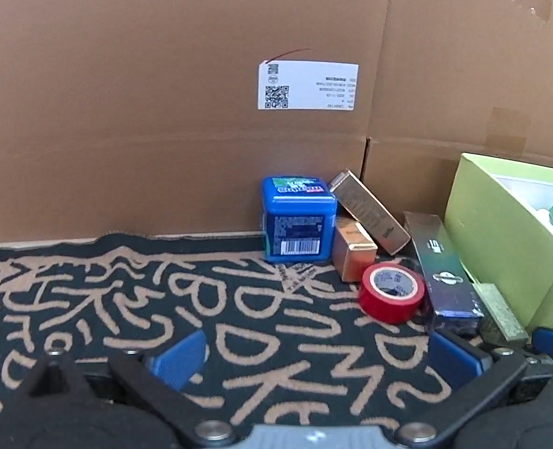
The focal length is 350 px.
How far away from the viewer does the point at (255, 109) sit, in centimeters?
26.8 centimetres.
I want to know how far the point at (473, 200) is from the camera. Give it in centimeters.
27.2 centimetres.
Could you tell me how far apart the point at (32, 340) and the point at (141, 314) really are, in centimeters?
8.5 centimetres.
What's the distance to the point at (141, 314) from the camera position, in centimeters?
22.2 centimetres.
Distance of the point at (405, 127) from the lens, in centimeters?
29.6 centimetres.
